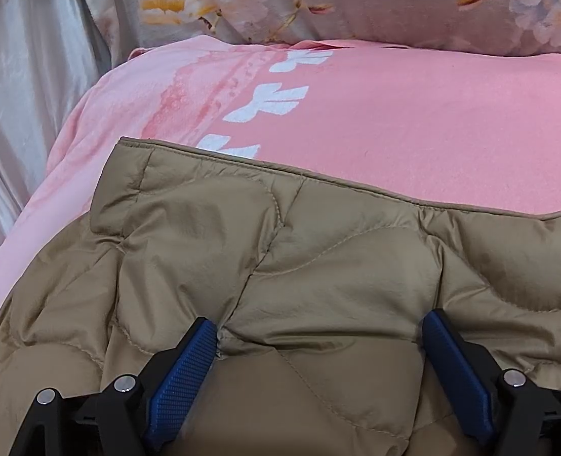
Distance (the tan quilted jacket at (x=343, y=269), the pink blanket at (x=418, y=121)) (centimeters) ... 24.0
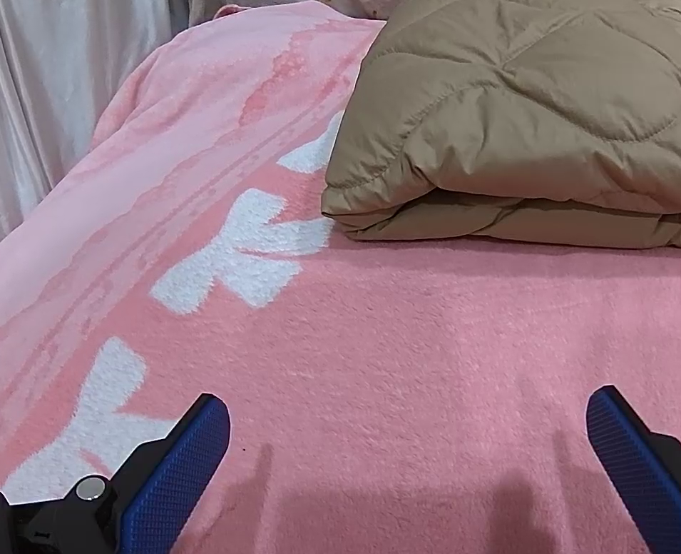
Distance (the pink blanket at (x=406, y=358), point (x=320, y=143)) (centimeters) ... 24.2
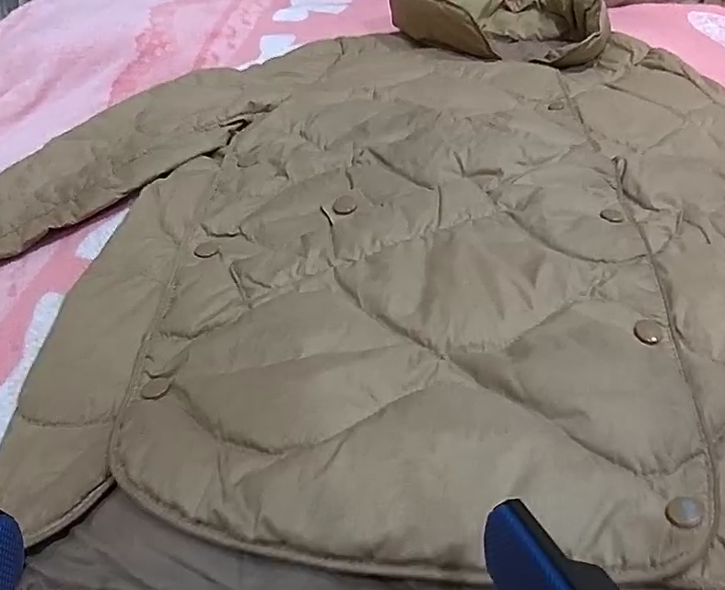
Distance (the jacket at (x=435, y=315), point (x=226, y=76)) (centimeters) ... 35.6
